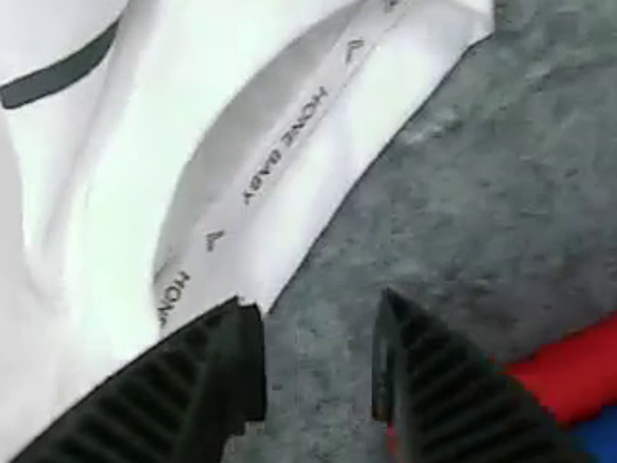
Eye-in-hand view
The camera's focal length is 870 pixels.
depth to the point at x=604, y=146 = 7.8 in
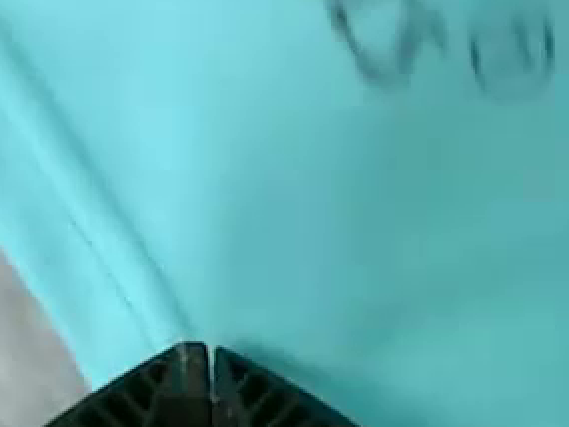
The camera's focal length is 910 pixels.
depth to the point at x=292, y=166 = 5.3 in
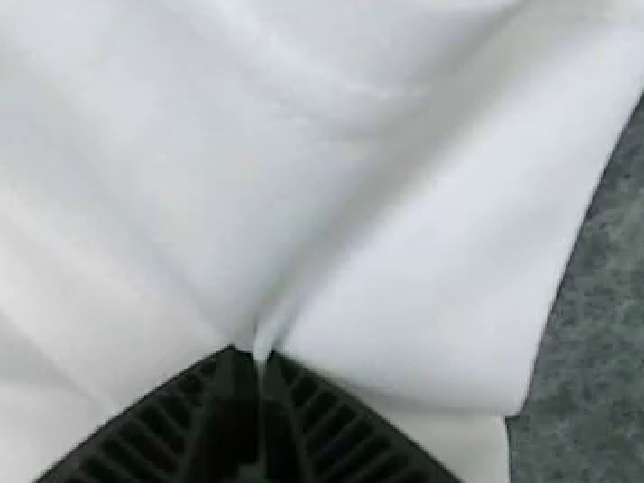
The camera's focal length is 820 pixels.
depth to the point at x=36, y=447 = 4.9 in
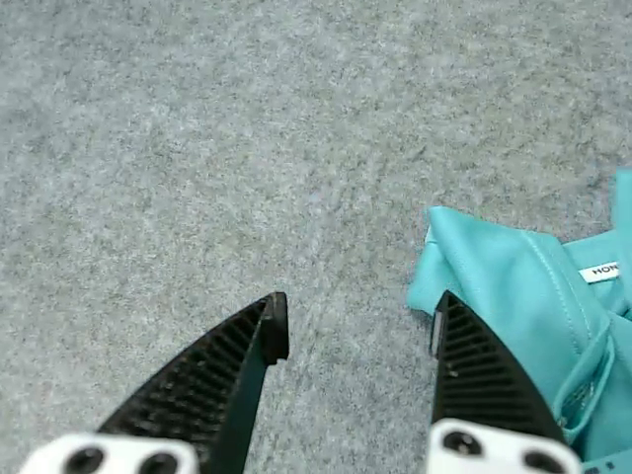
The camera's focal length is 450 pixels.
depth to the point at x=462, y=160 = 9.4 in
